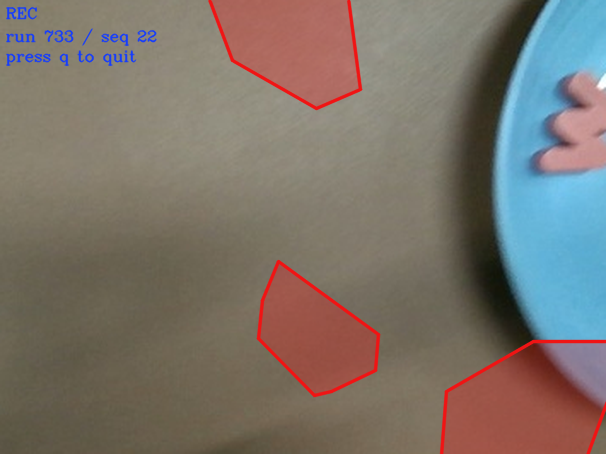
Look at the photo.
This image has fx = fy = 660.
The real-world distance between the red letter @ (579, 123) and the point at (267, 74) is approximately 109mm.
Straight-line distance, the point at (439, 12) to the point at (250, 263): 109mm.
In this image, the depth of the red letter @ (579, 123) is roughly 236mm.
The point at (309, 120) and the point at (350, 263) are 53mm apart.
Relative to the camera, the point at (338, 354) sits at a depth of 241mm.
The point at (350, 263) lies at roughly 239mm from the camera.
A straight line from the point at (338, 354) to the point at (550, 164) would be 100mm long.
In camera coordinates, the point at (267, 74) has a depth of 231mm.
